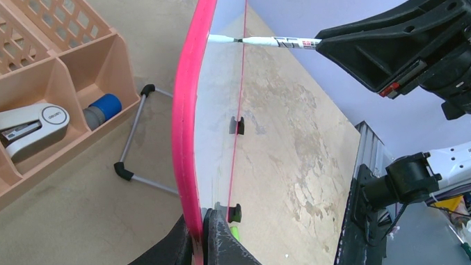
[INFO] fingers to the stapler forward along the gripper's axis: 4.8 inches.
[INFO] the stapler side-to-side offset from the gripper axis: Left: 6.4 inches.
